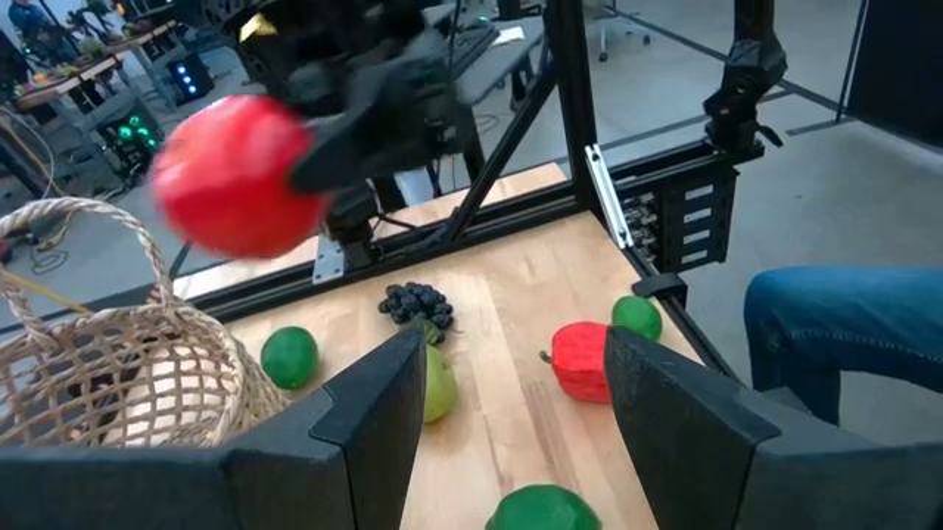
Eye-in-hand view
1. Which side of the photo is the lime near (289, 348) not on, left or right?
Right.
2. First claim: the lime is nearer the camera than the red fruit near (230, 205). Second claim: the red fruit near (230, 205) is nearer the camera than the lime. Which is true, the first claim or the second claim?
The second claim.
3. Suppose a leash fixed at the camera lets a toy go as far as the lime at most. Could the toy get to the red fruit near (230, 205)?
Yes.
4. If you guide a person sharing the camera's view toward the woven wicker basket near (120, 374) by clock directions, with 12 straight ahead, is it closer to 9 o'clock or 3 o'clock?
9 o'clock.
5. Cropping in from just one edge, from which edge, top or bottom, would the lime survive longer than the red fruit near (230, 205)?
Top.
